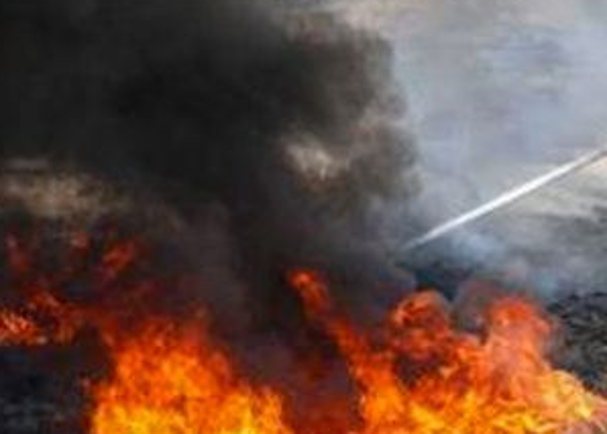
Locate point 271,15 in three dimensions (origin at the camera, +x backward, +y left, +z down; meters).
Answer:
(-5.61, 0.13, -0.80)

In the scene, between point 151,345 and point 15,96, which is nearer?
point 151,345

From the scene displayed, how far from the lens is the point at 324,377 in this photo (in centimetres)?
442

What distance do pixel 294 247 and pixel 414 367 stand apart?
27.6 inches

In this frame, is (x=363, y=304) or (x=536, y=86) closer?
(x=363, y=304)

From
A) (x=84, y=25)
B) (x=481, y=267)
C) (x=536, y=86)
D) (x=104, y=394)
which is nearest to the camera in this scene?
(x=104, y=394)

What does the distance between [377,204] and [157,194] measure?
118cm

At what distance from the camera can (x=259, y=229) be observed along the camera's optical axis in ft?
16.5

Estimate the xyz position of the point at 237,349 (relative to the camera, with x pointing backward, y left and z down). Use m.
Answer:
(-4.46, 0.21, 0.41)

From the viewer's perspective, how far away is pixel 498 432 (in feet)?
14.2

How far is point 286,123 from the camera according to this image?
5452mm

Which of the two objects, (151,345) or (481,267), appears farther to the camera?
(481,267)

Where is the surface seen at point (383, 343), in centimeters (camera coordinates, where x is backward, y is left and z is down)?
(-461, -26, 41)

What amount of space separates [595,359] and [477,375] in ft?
3.80

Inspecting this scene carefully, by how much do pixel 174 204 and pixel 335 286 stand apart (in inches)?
27.8

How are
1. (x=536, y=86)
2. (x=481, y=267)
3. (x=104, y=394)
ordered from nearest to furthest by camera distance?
(x=104, y=394), (x=481, y=267), (x=536, y=86)

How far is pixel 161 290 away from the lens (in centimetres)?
472

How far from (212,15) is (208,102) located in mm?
367

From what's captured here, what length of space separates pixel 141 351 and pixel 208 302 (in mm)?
264

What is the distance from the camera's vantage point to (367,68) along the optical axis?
598cm

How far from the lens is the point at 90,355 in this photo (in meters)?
5.12

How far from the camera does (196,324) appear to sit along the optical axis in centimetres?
454

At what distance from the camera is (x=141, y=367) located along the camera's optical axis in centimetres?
453
